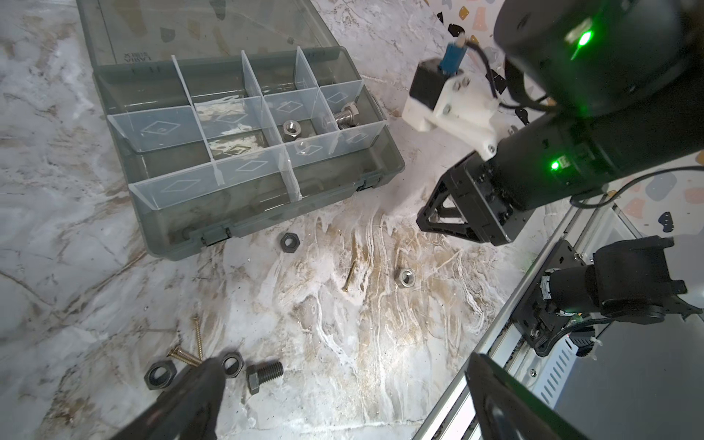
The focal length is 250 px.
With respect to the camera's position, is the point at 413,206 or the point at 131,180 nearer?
the point at 131,180

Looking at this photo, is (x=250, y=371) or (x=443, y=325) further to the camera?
(x=443, y=325)

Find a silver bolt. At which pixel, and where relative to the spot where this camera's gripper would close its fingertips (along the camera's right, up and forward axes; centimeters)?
(343,116), offset (-0.6, 20.0, 25.1)

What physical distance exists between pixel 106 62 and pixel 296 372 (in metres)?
0.388

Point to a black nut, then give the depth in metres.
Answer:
(290, 242), 0.305 metres

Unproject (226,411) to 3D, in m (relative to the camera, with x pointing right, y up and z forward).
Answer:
(-0.118, -0.163, 0.241)

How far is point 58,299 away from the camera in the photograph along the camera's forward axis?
228 mm

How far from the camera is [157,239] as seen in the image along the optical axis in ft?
0.811

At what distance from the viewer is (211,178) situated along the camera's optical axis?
0.266 metres

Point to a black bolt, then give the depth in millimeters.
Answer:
(265, 375), 247 millimeters

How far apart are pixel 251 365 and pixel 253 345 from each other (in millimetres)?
22

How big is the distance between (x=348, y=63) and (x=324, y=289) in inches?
11.95

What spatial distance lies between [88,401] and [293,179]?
259 mm

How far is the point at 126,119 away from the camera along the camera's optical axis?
0.240 meters

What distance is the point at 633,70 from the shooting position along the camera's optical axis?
10.1cm

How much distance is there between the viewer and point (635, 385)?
408 millimetres

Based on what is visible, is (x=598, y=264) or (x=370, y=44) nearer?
(x=598, y=264)

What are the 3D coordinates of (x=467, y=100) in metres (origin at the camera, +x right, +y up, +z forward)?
(0.097, 0.099, 0.202)

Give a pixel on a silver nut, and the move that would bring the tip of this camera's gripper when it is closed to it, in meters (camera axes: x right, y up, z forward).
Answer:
[292,129], offset (-0.076, 0.183, 0.253)

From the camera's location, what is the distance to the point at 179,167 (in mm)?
292

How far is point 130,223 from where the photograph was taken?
262 millimetres
